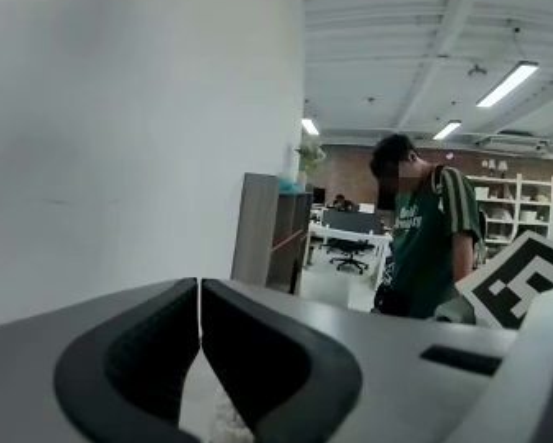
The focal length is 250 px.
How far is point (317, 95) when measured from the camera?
400.5cm

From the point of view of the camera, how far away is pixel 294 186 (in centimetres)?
124.7

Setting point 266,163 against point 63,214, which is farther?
point 266,163

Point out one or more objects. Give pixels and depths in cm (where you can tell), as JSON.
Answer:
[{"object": "green striped shirt", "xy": [422, 242]}, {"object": "plain white wall", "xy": [2, 100], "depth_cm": 15.4}]

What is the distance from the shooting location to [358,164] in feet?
19.340

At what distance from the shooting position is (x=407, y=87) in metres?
3.471

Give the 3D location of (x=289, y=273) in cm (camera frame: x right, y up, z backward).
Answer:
(7.4, -27.7, -139.5)

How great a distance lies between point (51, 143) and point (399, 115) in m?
5.726

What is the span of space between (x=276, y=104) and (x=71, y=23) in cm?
104.9

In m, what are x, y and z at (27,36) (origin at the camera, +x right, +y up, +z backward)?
(-0.305, 0.224, -0.149)

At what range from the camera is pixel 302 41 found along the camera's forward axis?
1.644 meters

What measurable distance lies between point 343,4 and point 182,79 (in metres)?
2.194

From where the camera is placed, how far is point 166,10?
365 millimetres

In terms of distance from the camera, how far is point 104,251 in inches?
14.89

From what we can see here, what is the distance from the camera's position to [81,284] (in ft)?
1.120

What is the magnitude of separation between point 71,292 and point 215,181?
490mm

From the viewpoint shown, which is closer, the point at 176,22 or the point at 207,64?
the point at 176,22

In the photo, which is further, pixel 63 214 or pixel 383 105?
pixel 383 105
